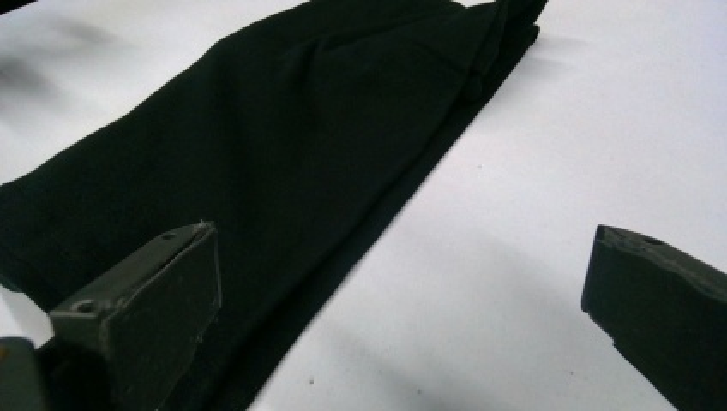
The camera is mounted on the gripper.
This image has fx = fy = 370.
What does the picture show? A dark, folded piece of fabric lies on a white surface, with two dark gripper fingers at the lower edges of the view.
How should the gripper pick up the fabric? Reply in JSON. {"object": "dark fabric", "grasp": "pinch a folded edge between the fingers", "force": "gentle but firm", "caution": "lift slowly so it doesn't slip or unfold"}
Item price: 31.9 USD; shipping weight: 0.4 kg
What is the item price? 31.9 USD
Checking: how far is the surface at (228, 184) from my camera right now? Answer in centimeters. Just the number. 20.1
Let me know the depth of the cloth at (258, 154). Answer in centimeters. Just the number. 21.0
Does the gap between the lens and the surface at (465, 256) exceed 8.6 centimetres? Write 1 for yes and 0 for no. 1
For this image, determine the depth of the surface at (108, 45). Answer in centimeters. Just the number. 36.0
